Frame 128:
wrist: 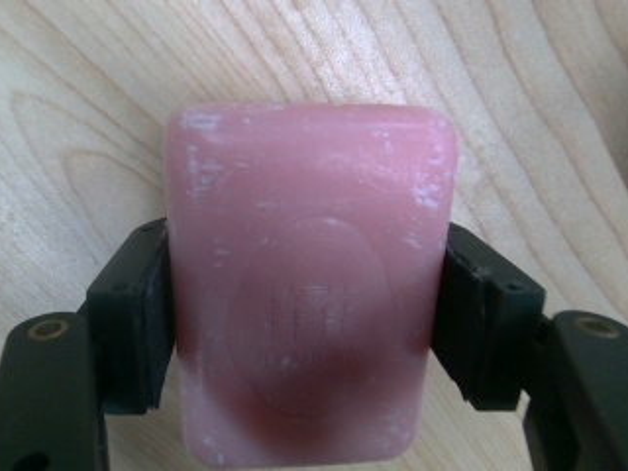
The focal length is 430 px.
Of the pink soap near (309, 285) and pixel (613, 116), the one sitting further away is pixel (613, 116).
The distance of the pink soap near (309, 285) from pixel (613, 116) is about 0.090 metres.
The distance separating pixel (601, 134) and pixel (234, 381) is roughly 0.104 metres.
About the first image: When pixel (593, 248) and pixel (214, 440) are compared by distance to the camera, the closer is pixel (214, 440).
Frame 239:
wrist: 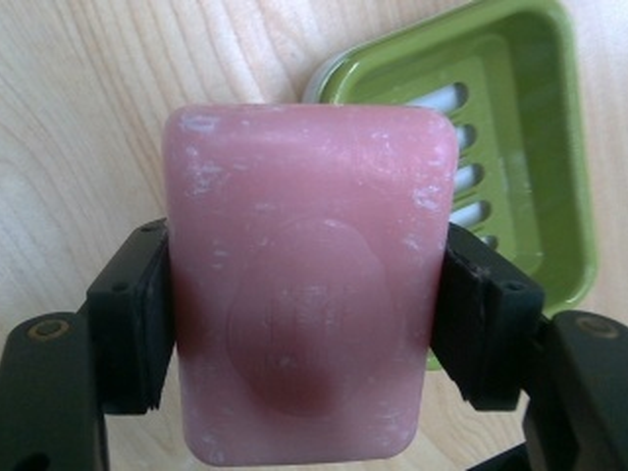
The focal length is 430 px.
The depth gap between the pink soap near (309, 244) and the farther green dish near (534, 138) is 0.100 metres.
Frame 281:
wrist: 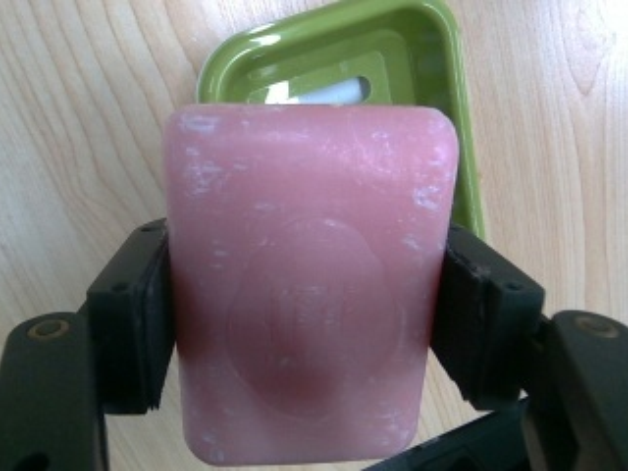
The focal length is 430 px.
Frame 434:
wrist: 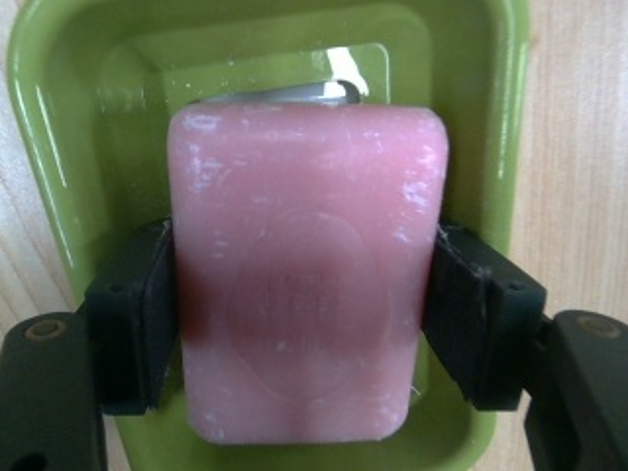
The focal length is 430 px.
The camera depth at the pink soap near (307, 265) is 0.077 metres.
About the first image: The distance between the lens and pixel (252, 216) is 0.065 metres.
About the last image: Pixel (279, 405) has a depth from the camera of 0.086 metres.
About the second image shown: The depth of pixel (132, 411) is 0.069 metres.
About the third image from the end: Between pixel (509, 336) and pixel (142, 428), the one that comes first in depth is pixel (509, 336).
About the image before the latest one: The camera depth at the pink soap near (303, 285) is 0.078 metres.
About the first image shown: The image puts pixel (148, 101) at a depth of 0.087 metres.
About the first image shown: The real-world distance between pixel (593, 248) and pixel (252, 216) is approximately 0.101 metres.
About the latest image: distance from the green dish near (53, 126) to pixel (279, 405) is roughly 0.068 metres
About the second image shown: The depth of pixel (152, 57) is 0.149 metres.
